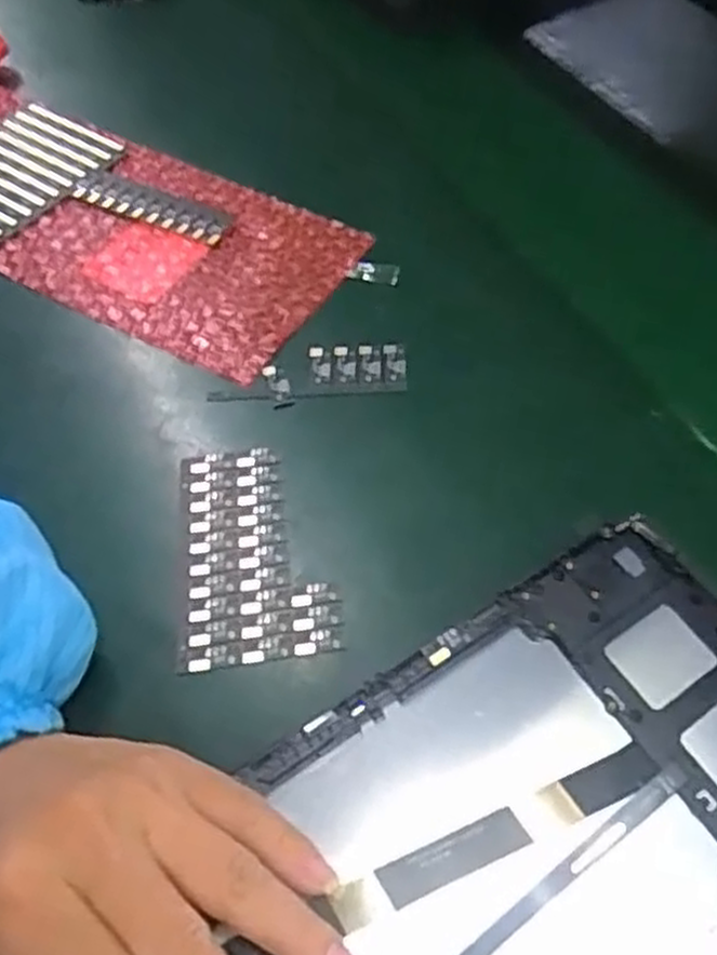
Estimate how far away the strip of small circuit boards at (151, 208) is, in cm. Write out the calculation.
Edges: (79, 181), (227, 232)
Actual size ≈ 8.8 cm
Apparent size = √((227 − 79)² + (232 − 181)²) = 157 px
Focal length ≈ 850 px
Depth = focal length × actual size ÷ apparent size = 850 × 8.8 ÷ 157 = 47.6 cm
